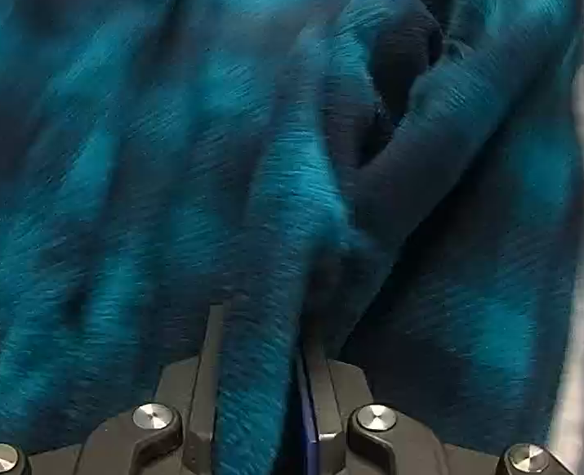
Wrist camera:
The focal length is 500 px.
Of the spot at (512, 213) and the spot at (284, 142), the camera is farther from the spot at (512, 213).
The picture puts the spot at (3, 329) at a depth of one hundred twenty-three millimetres.
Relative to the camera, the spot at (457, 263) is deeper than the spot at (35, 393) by thirty-two millimetres.
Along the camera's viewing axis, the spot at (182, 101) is one hundred sixty-two millimetres out.
